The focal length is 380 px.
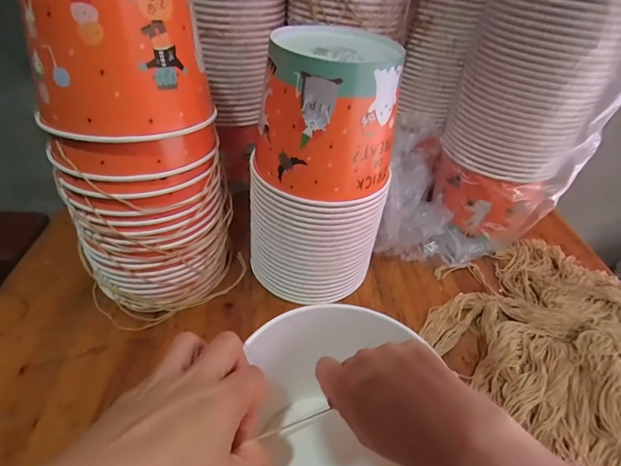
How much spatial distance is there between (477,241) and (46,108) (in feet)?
1.790

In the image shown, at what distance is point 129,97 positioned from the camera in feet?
1.046

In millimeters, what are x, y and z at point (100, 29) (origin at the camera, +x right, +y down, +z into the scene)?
(-161, -155, 292)

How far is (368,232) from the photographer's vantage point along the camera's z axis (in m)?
0.473

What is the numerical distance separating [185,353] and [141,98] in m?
0.217

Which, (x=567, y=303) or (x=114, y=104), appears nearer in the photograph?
(x=114, y=104)

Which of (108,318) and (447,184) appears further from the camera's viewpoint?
(447,184)

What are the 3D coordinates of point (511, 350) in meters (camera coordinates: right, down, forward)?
(0.216, 0.126, 0.410)

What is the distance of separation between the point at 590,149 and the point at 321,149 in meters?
0.371

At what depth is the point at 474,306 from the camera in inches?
19.97

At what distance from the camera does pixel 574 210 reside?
54.98 inches

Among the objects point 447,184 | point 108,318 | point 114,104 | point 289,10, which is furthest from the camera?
point 447,184

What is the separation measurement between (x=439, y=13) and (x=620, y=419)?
52.7 centimetres

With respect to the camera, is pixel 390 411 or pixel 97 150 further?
pixel 97 150

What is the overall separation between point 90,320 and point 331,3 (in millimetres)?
487

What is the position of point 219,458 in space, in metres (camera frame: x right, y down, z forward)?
(-0.044, 0.110, 0.185)

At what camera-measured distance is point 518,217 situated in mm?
562

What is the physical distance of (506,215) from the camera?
0.564m

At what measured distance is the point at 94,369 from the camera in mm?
407

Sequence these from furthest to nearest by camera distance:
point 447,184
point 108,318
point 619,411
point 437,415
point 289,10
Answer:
1. point 447,184
2. point 289,10
3. point 108,318
4. point 619,411
5. point 437,415

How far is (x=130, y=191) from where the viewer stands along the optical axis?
1.188ft

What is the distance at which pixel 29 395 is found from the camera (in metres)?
0.379

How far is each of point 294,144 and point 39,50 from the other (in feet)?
0.718
